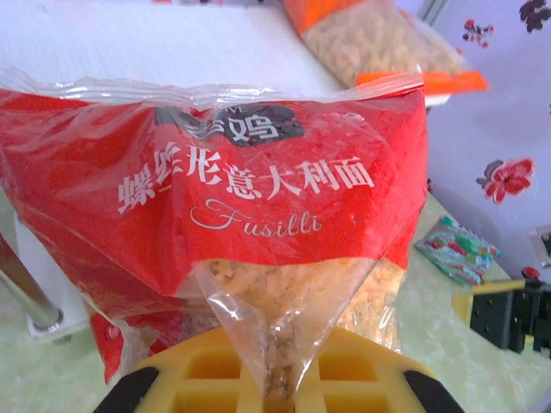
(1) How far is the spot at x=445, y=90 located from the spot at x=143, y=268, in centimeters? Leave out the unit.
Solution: 37.6
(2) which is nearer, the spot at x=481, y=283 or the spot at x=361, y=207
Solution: spot at x=361, y=207
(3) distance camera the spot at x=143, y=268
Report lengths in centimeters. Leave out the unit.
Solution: 8.2
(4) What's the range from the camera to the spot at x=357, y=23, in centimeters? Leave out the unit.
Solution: 35.5
